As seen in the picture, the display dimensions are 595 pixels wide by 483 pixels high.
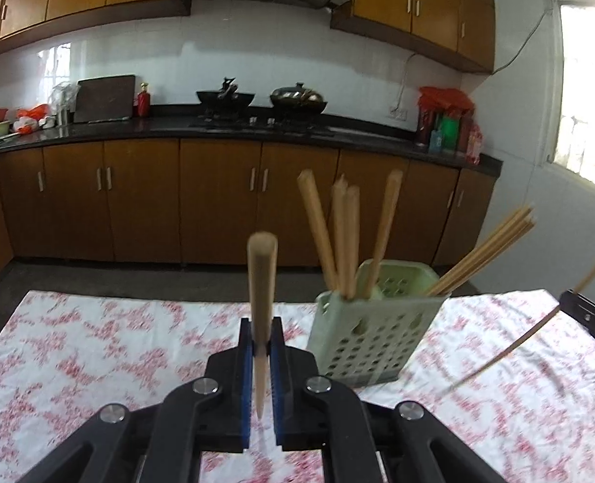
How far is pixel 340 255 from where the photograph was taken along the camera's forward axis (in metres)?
0.216

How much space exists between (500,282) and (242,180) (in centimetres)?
170.0

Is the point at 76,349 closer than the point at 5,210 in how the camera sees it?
Yes

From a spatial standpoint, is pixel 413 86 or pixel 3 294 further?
pixel 413 86

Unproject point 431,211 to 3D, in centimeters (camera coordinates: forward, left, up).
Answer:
(166.8, -80.7, 18.0)

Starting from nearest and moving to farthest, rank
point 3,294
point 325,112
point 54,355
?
point 54,355, point 3,294, point 325,112

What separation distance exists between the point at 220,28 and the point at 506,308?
193.9 centimetres

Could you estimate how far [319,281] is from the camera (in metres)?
1.648

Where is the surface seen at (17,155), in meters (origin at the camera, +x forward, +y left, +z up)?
(1.002, 1.431, 0.481)

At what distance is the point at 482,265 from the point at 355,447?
10.22 inches

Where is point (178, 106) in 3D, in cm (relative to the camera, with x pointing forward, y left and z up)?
(161.3, 70.9, 84.5)

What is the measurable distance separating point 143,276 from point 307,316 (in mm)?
1300

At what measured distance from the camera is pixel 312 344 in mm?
316

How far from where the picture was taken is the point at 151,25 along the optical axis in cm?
134.0

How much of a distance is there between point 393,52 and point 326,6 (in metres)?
0.561

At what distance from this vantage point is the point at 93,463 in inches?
1.43

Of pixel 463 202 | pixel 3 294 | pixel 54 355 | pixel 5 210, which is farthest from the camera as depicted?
pixel 463 202

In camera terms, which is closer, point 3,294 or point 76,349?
point 76,349

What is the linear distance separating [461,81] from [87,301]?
2.603 m

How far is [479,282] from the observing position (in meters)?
1.823

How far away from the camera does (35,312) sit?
0.312 meters

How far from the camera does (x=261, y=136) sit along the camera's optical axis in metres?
1.300

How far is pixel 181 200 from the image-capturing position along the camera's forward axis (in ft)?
4.421
